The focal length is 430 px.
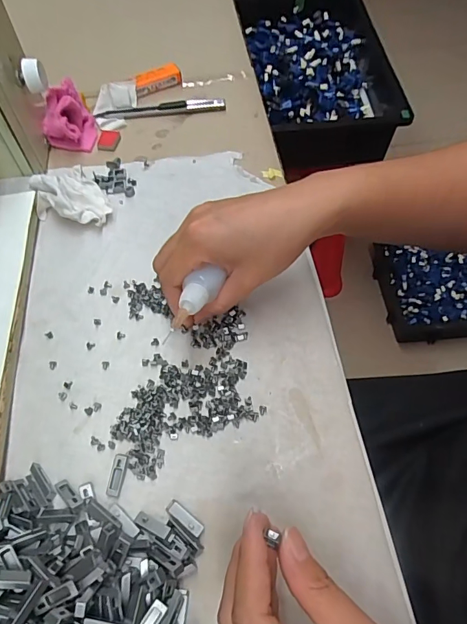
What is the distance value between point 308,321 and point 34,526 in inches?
8.77

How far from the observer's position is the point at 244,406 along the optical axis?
0.903ft

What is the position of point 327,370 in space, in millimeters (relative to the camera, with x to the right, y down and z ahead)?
(64, 40, 289)

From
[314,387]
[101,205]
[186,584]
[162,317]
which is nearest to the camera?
[186,584]

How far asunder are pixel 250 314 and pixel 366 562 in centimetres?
17.4

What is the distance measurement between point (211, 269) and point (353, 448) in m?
0.143

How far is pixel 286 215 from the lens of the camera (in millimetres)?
265

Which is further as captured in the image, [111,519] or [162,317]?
[162,317]

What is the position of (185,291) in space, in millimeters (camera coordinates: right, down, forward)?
(-30, -12, 267)

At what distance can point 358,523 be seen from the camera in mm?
233

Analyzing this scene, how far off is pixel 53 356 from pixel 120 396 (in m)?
0.062

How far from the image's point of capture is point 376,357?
116.2 cm

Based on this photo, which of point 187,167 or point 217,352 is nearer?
point 217,352

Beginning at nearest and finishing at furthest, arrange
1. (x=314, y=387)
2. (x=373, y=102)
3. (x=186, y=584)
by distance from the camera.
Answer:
(x=186, y=584) < (x=314, y=387) < (x=373, y=102)

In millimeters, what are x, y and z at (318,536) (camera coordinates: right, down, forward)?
(48, 126, 229)

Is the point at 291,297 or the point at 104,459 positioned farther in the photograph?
the point at 291,297

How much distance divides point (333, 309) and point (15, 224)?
93.9cm

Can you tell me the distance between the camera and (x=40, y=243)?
1.193 feet

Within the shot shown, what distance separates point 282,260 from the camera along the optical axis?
0.276 meters

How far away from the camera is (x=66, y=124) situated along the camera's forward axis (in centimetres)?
41.1

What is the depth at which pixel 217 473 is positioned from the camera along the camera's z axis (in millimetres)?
252

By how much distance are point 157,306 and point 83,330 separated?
0.191 feet

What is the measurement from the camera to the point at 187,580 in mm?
220
